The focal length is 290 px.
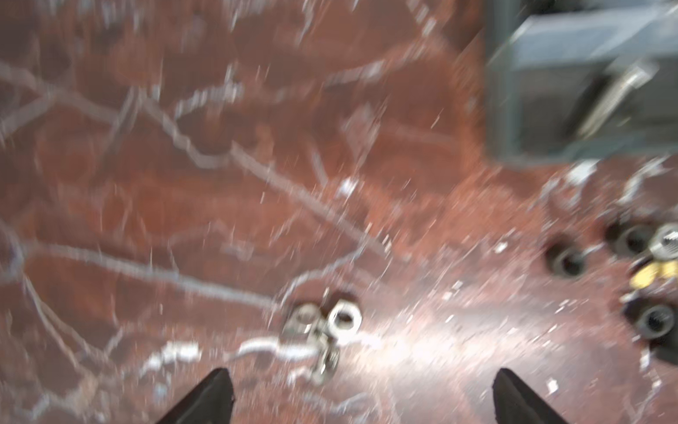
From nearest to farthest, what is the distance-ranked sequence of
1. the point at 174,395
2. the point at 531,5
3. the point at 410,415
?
the point at 531,5, the point at 410,415, the point at 174,395

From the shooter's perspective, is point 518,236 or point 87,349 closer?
point 518,236

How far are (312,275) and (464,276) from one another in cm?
11.8

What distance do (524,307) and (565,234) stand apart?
0.061m

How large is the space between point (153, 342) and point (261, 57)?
0.226m

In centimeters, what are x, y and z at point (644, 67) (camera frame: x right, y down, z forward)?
(19.2, -8.5, 16.9)

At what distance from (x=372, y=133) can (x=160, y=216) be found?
0.174 m

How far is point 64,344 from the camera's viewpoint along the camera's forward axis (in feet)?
0.847

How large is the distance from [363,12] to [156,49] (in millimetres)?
154

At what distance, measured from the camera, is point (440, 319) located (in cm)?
22.1

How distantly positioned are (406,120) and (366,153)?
37 mm

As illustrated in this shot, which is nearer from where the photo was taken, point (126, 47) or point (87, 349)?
point (126, 47)

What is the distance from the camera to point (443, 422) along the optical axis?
0.743 ft

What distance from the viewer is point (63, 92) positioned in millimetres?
242

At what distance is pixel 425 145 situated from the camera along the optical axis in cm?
21.4

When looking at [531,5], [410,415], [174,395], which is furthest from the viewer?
[174,395]

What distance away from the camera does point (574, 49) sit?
0.173m

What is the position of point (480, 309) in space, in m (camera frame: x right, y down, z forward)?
(0.111, 0.071, 0.217)

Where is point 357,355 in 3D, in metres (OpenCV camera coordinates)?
(0.016, 0.107, 0.230)

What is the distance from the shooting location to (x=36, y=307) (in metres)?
0.258

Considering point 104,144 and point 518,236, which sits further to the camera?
point 104,144

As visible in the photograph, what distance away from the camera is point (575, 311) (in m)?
0.208

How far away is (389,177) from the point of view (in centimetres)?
21.8
